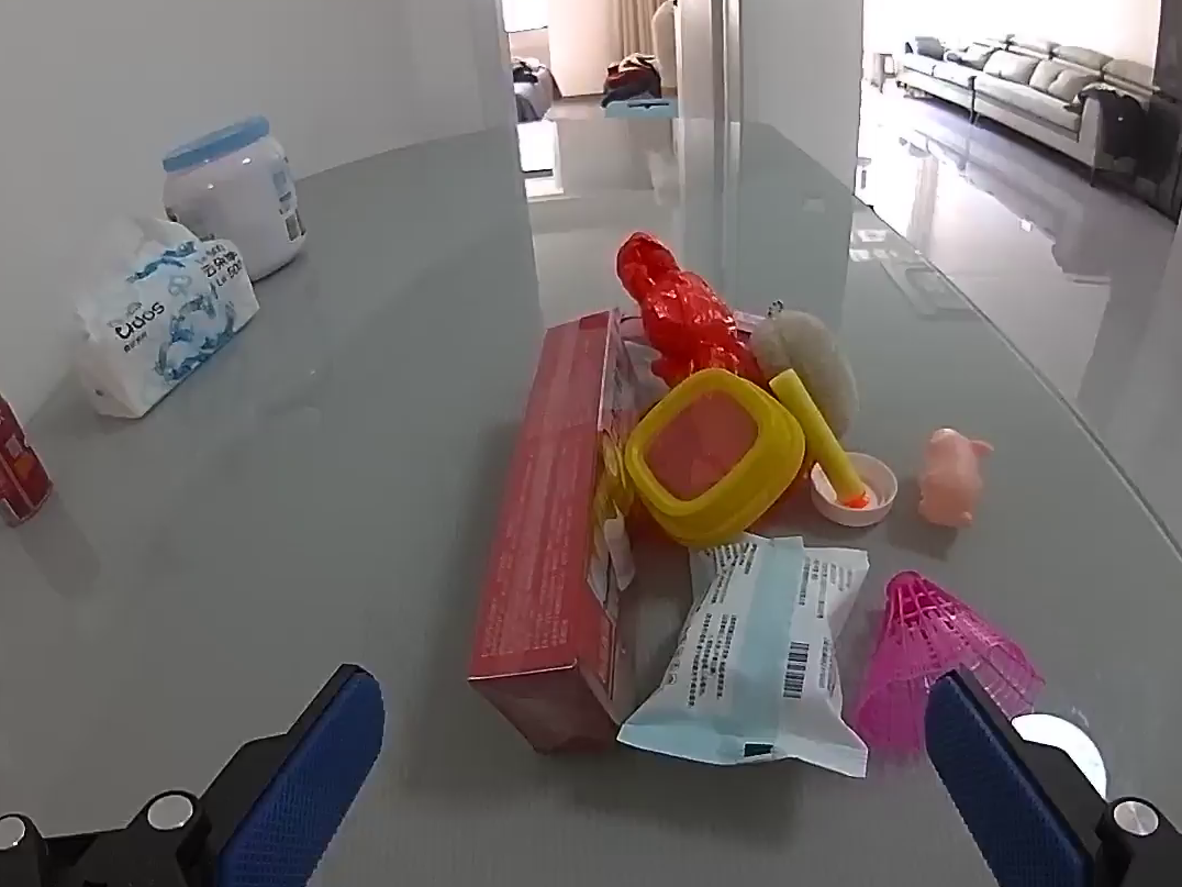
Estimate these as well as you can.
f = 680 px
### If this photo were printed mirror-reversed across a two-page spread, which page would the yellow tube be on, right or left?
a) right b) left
b) left

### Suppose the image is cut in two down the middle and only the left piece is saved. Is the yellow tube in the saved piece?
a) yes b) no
b) no

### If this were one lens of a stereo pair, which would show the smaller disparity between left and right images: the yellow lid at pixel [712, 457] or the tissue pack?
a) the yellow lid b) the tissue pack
b) the tissue pack

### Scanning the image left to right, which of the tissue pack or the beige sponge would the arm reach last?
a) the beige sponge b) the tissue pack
a) the beige sponge

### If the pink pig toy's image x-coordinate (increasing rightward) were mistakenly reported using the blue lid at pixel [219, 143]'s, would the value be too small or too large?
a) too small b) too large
a) too small

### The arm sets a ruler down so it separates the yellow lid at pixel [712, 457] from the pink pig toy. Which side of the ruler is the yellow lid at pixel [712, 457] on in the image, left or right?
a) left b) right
a) left

